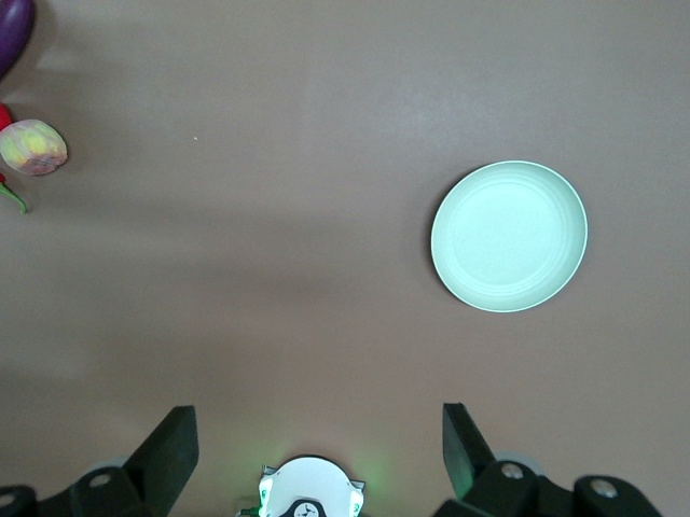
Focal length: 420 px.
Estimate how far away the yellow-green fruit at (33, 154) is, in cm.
57.3
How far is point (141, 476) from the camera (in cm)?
11.3
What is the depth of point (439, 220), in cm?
61.1
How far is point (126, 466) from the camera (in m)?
0.115
